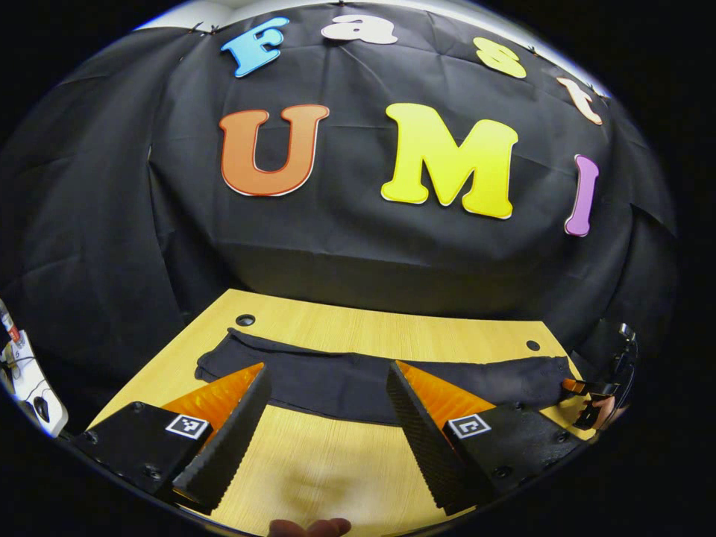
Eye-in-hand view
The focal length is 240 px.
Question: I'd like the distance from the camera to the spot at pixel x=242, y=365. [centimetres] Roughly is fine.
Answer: 40

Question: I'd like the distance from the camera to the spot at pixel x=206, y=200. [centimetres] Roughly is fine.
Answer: 56

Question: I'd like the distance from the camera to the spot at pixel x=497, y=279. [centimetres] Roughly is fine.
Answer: 60

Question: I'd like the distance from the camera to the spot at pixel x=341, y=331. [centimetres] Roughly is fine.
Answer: 57

